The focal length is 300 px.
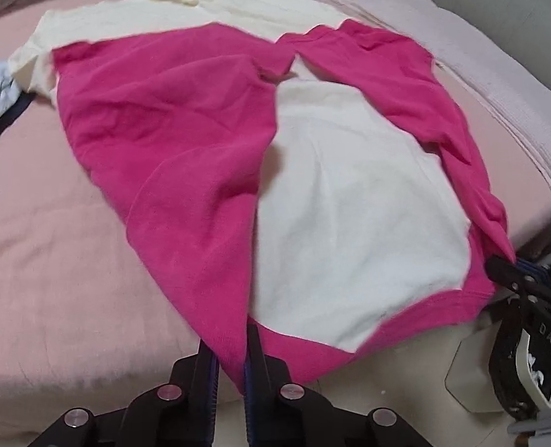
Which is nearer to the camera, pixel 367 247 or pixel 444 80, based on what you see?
pixel 367 247

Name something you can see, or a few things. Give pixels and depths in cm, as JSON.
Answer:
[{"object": "bed", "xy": [26, 232], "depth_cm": 13.0}]

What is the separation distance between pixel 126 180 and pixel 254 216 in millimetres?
68

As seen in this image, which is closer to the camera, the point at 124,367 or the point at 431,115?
the point at 124,367

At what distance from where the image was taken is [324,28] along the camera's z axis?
1.016 ft

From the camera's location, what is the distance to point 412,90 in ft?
0.836

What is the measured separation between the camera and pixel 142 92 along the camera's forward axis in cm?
14.8

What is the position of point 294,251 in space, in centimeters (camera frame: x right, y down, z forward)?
(0.9, 1.3, 14.5)

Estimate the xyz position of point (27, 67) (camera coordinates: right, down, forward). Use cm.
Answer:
(-21.2, -15.2, 17.7)

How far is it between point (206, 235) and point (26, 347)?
0.354 feet

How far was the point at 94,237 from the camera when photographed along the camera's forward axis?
139mm

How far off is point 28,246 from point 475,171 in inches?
12.77

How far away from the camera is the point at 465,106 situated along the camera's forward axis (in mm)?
369

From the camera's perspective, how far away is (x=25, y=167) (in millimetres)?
157

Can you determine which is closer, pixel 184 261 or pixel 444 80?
pixel 184 261

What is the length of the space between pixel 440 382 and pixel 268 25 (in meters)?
0.727

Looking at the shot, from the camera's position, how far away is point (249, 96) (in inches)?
6.12

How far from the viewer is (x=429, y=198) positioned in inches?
7.48
